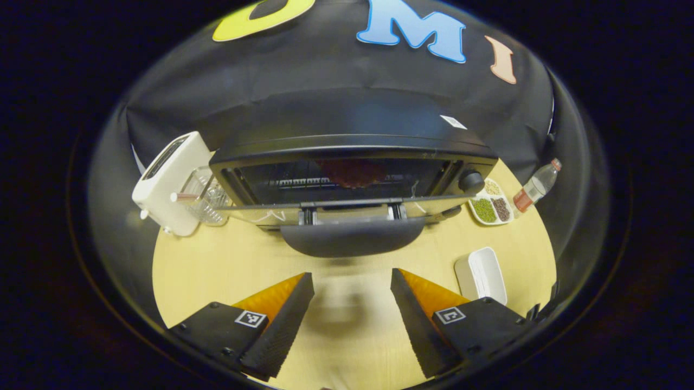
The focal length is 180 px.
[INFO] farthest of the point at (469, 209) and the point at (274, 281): point at (469, 209)
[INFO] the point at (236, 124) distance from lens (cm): 43.2
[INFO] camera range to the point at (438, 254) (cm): 24.9
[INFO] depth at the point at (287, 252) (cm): 25.7
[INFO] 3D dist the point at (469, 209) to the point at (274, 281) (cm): 40.5
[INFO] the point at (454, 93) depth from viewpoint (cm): 39.6
